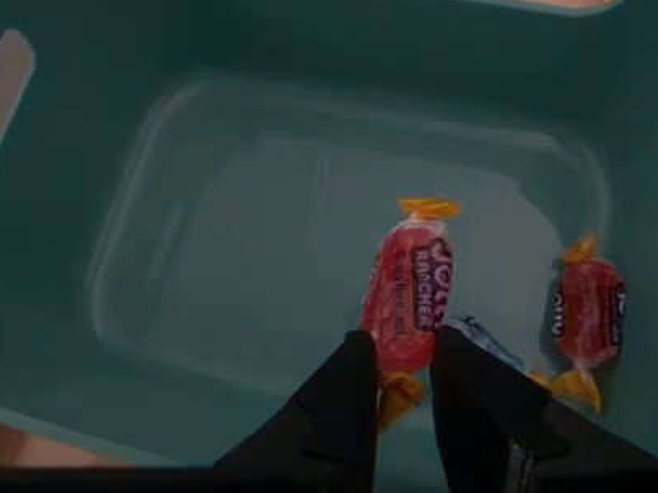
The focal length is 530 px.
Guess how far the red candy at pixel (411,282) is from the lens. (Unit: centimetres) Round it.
Roughly 11 cm.
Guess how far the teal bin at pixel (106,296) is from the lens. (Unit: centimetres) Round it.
Roughly 18 cm.
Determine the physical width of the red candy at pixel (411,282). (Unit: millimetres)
I'd say 16 mm.
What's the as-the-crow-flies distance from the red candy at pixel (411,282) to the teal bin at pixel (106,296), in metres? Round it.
They're about 0.13 m apart.
